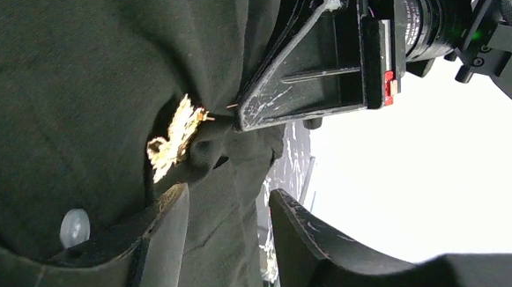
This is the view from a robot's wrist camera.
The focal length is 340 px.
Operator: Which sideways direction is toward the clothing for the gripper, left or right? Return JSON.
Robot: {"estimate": "left"}
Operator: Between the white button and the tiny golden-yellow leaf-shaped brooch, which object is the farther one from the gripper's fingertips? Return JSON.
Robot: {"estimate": "white button"}
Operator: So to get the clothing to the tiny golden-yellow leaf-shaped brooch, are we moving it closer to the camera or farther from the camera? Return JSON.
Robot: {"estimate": "farther"}
